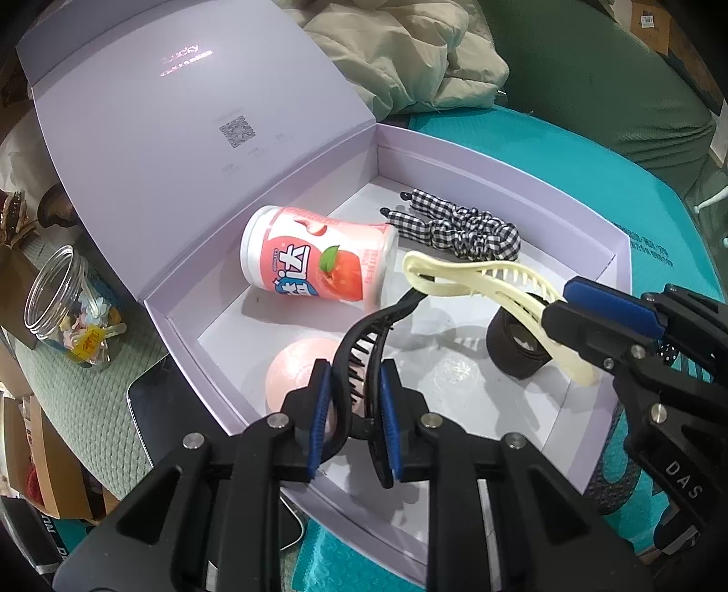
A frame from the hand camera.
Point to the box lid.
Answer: column 191, row 137
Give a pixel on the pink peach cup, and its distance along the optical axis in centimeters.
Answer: column 319, row 260, 14.0 centimetres
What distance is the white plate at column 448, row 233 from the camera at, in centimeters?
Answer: I can't see the white plate here.
